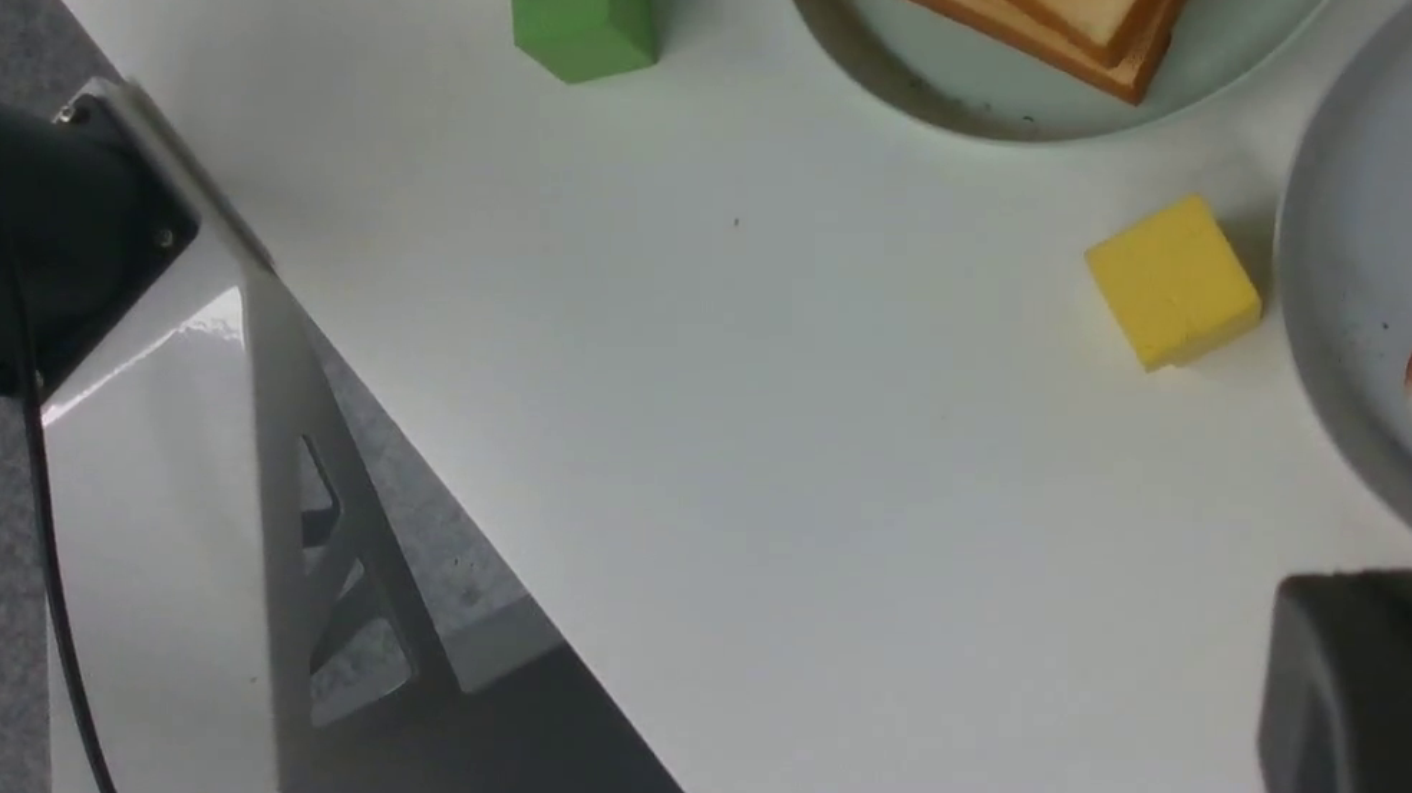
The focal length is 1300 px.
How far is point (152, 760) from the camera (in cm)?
53.4
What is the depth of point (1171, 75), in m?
0.39
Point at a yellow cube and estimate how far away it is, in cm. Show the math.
Position in the image: (1168, 273)
Opposite edges: (1117, 318), (1234, 254)
Apparent size = sqrt((1234 - 1117)^2 + (318 - 254)^2) = 133 px
True size: about 3.5 cm
Depth = focal length * true size / apparent size = 1300 * 3.5 / 133 = 34.2 cm
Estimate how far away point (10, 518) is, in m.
1.48
